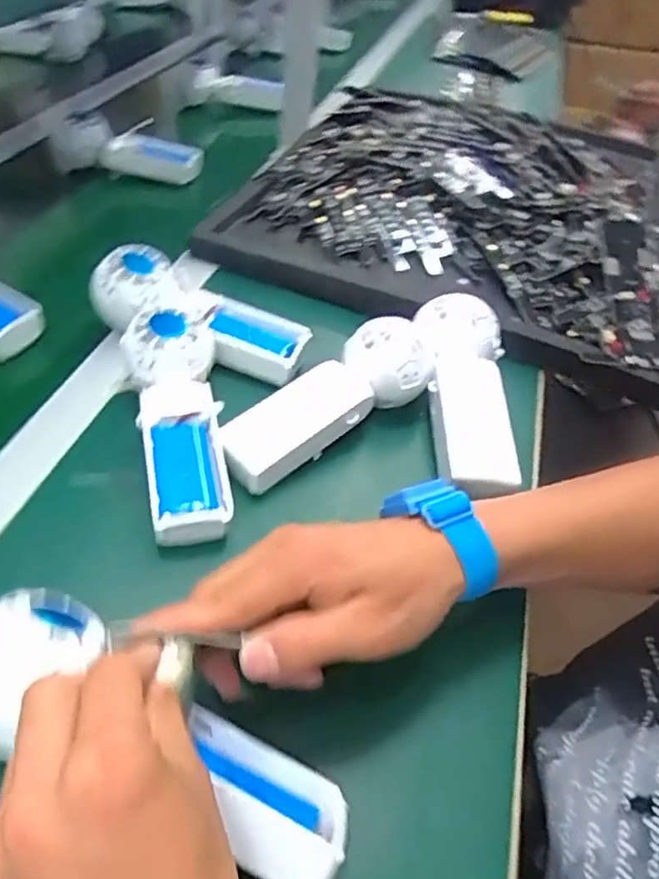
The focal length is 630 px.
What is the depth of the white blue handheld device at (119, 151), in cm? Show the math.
Edges: (49, 137), (203, 157)
Real size ≈ 18.6 cm
Size in the image = √((203 − 49)² + (157 − 137)²) = 155 px
Distance = focal length × real size ÷ size in the image = 630 × 18.6 ÷ 155 = 75.6 cm
